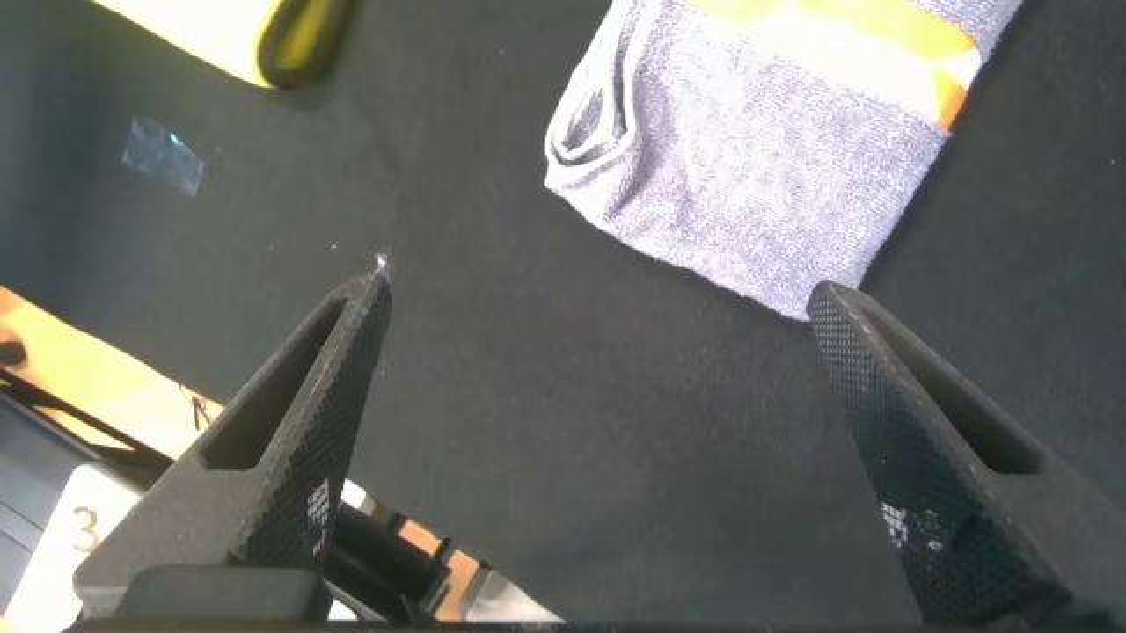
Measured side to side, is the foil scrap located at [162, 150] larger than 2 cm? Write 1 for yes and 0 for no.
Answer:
1
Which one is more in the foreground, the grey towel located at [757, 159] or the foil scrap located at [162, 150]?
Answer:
The grey towel is closest.
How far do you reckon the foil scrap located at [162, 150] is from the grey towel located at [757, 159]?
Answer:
It comes to 37.1 cm.
